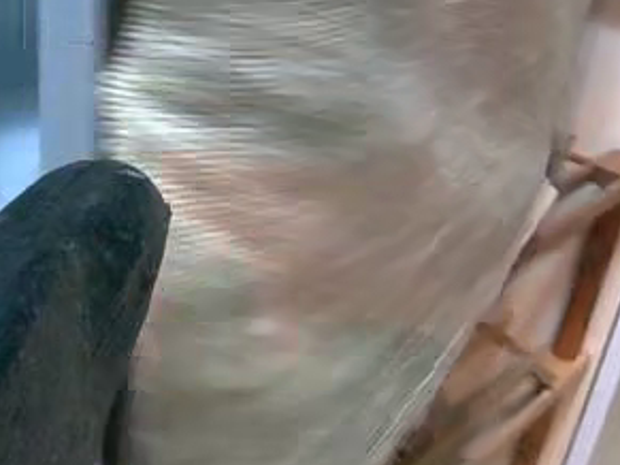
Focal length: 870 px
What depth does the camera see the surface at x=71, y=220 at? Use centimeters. 8.2 cm from the camera.
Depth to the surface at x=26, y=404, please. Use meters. The depth is 0.069 m.
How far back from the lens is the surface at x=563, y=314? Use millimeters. Somewhere near 726 mm.
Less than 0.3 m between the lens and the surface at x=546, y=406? No.
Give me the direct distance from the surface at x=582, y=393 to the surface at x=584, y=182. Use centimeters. About 22.8 cm.
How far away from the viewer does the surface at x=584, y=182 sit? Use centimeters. That's 61.6 cm.
